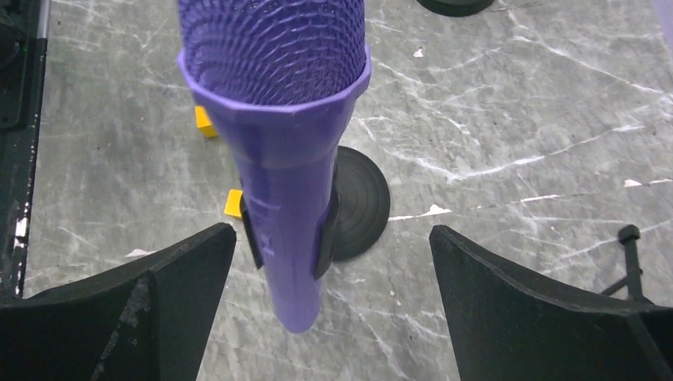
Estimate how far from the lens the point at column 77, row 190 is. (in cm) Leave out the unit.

36.3

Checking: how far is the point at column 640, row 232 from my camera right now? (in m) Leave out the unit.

0.327

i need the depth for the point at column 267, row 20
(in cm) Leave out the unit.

6.7

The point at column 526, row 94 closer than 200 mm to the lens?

nope

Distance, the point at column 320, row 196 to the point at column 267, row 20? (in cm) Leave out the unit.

6.5

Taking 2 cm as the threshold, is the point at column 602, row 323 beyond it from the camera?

yep

